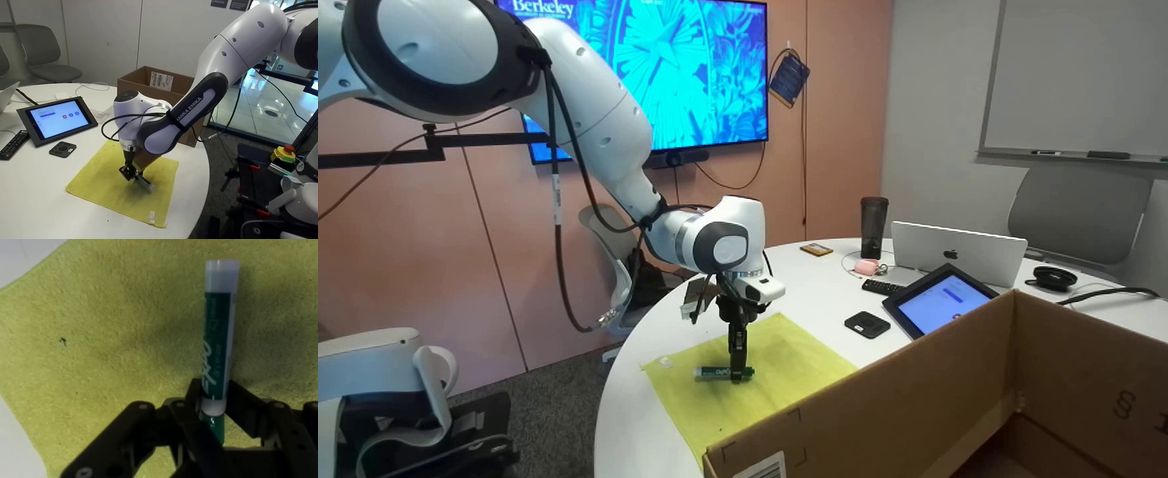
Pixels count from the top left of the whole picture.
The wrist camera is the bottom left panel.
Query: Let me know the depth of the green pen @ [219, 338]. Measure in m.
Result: 0.135 m
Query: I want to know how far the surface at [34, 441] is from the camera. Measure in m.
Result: 0.220 m
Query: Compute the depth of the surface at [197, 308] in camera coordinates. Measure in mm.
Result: 168 mm
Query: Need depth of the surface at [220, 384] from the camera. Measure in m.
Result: 0.145 m
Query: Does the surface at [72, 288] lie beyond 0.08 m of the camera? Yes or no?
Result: yes
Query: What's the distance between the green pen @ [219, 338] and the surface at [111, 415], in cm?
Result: 11.3 cm
